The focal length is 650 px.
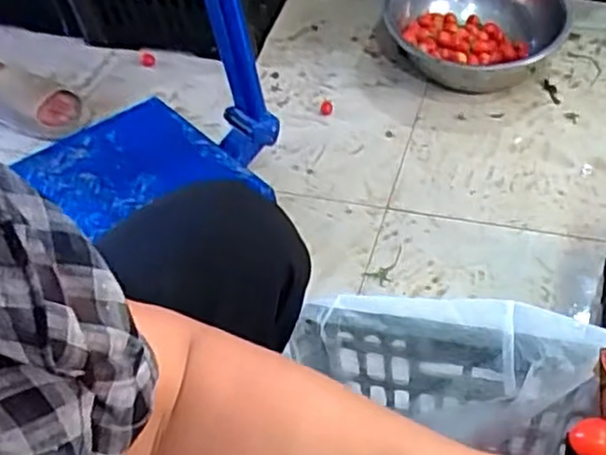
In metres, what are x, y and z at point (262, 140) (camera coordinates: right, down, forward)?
(-0.046, -0.119, 1.020)

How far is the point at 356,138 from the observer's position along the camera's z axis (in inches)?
43.71

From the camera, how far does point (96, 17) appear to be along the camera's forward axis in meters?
1.28

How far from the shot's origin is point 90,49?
129.3cm

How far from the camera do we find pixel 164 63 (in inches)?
49.87

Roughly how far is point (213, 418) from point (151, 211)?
0.629 ft

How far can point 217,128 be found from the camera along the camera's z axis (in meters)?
1.15

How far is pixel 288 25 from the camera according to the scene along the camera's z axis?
4.276 feet

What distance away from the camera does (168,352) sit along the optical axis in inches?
12.76

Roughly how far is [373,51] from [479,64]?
21.3 cm

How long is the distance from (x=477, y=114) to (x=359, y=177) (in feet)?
0.80

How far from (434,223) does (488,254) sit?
9.7cm

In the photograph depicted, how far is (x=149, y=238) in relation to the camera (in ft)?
1.51

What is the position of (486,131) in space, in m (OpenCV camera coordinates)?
(0.301, -0.155, 1.062)

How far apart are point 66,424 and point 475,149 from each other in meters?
0.90

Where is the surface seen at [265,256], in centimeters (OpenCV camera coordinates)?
(-2.1, 2.1, 45.5)

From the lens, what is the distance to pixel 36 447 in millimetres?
243
